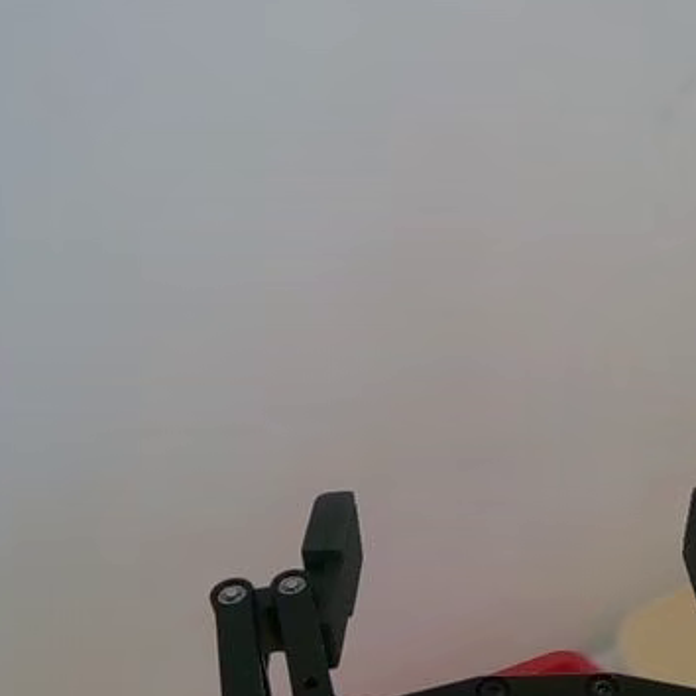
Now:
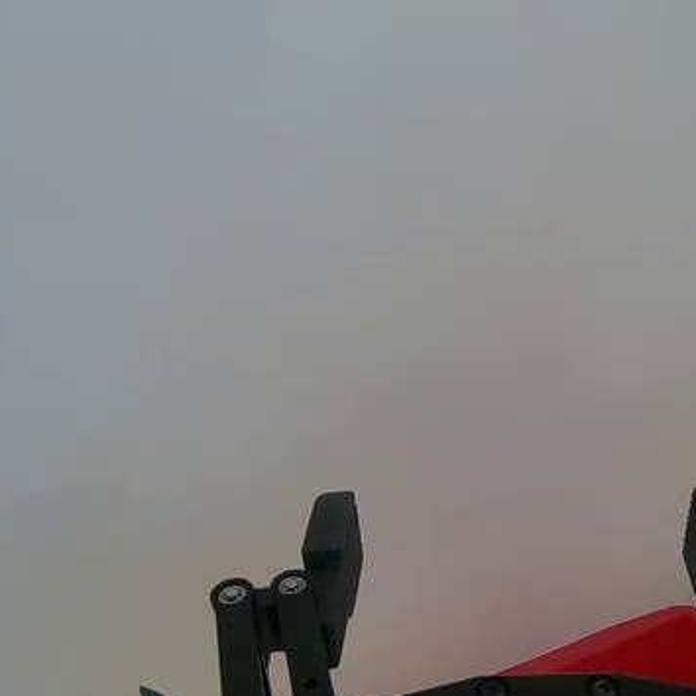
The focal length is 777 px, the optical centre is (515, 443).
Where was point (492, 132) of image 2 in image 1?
[244, 136]
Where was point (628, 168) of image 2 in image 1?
[411, 186]
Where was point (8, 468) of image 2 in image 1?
out of view
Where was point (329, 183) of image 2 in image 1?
[25, 183]
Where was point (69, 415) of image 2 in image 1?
out of view
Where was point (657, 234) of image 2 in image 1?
[447, 260]
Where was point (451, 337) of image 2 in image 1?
[197, 371]
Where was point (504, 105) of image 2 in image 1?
[258, 105]
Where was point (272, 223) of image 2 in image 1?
out of view
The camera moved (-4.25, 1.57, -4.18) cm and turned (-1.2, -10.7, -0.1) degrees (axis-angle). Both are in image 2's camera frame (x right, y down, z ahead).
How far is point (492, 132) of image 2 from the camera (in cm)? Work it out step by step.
Match in image 1: (244, 136)
Lens distortion: small
Corrected for the turn = (244, 136) rotated by (1.2, 10.7, 0.1) degrees = (397, 131)
Disparity in x = 397 − 492 = -95 px
Pixels from centre = 397 − 515 = -118 px
Depth = (focal length × move right − pixels from centre × move ahead) ÷ disparity = (777 × (-4.25) − (-118) × (-4.18)) ÷ (-95) = (-3302.25 − 493.24) ÷ (-95) = -3795.49 ÷ (-95) = 40.0 cm
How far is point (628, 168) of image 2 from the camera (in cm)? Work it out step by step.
Match in image 1: (411, 186)
Lens distortion: small
Corrected for the turn = (411, 186) rotated by (1.2, 10.7, 0.1) degrees = (557, 170)
Disparity in x = 557 − 628 = -71 px
Pixels from centre = 557 − 515 = 42 px
Depth = (focal length × move right − pixels from centre × move ahead) ÷ disparity = (777 × (-4.25) − 42 × (-4.18)) ÷ (-71) = (-3302.25 − (-175.56)) ÷ (-71) = -3126.69 ÷ (-71) = 44.0 cm
